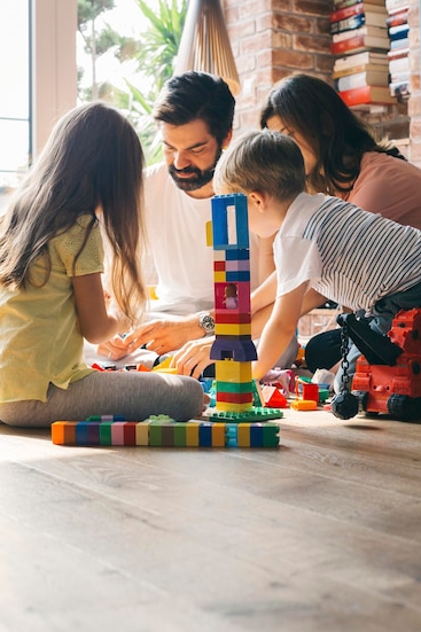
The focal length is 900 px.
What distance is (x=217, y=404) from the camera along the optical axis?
1952mm

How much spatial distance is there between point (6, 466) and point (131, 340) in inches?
41.8

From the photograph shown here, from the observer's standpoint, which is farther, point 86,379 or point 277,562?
point 86,379

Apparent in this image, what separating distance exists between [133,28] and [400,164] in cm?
195

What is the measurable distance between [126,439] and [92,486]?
14.3 inches

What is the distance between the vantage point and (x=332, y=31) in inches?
161

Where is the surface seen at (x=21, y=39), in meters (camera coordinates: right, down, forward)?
(-0.76, -1.11, 3.61)

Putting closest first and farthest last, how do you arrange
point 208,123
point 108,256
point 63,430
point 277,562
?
1. point 277,562
2. point 63,430
3. point 108,256
4. point 208,123

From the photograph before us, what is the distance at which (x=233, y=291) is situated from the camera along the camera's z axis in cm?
191

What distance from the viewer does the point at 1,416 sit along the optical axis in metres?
1.96

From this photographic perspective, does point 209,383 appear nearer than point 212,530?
No

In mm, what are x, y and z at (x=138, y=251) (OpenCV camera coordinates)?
(-165, -147, 2053)

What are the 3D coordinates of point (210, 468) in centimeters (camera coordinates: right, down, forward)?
(0, 25, 149)

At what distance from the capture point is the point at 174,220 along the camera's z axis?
114 inches

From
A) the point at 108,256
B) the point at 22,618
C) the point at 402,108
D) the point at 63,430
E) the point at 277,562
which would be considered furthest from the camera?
the point at 402,108

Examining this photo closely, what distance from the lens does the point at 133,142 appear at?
6.64 feet

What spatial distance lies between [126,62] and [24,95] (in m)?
0.53

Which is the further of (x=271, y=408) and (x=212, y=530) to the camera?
(x=271, y=408)

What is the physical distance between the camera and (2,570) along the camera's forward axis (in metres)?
0.96

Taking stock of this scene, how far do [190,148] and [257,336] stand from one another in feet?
1.96

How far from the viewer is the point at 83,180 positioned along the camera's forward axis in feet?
6.38

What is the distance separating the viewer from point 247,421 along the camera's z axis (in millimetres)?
1899

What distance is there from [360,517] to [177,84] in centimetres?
180
